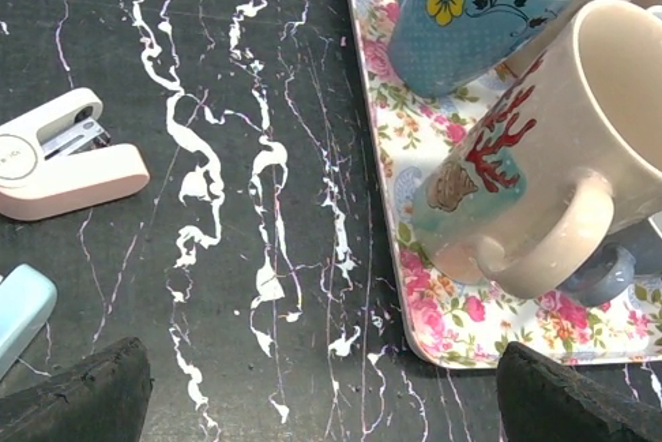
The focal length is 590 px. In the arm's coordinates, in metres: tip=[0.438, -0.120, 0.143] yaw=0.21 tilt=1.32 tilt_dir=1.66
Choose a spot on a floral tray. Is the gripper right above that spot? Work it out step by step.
Floral tray: at (463, 318)
Where the gripper would land: (199, 433)
Offset right in the image ≈ 0.144 m
Offset up in the image ≈ 0.074 m
Image right, in the arm's axes = (cos(yaw), sin(yaw)) = (cos(0.21), sin(0.21)) = (0.978, 0.208)
Image up, in the arm's axes = (-sin(yaw), cos(yaw)) = (-0.208, 0.978)
Move = offset right × image right + offset up × image up = 0.144 × (0.978, 0.208) + 0.074 × (-0.208, 0.978) = (0.125, 0.102) m
New position = tip + move = (0.438, -0.120) + (0.125, 0.102) = (0.563, -0.018) m
Length of the move = √(0.125² + 0.102²) = 0.161 m
Lined up (within 0.02 m)? 0.161 ≥ 0.02, so no
